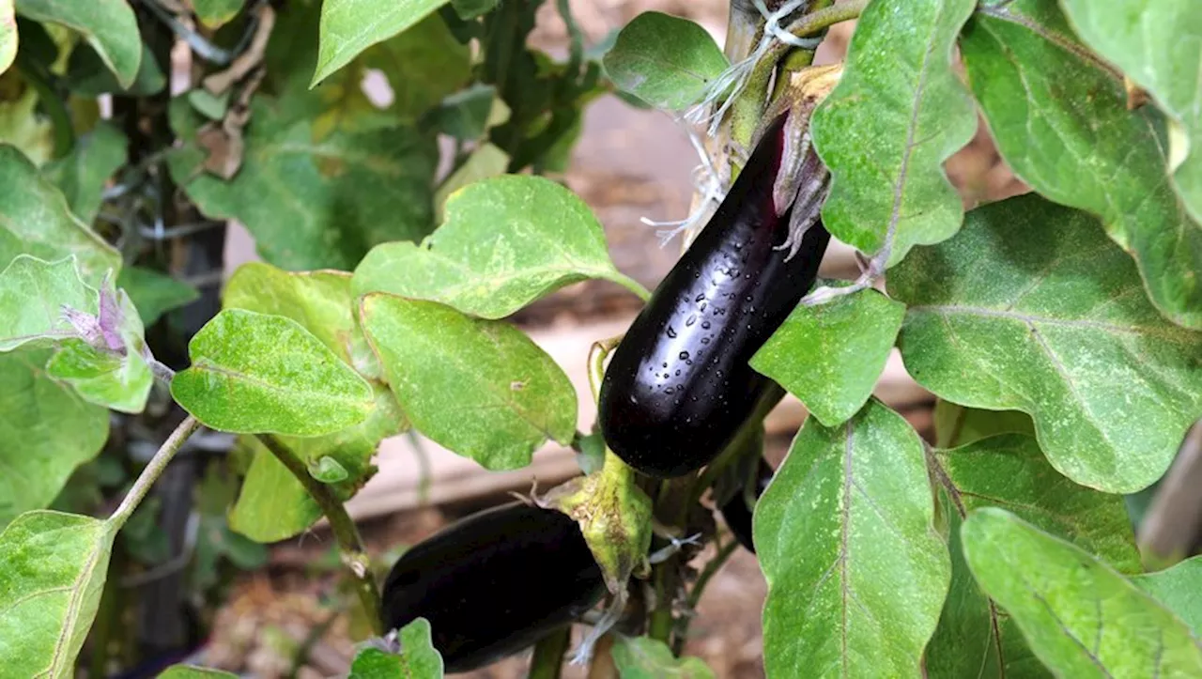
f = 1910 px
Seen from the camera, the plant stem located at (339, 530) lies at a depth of 92.3 cm.
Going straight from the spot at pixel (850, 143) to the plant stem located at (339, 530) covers 32.9 cm.
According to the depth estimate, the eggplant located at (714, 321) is 80.6 cm from the camera.
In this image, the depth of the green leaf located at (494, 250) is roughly 89.5 cm.
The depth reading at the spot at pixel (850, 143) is 75.4 cm.
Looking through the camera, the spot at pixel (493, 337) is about 88.7 cm away.
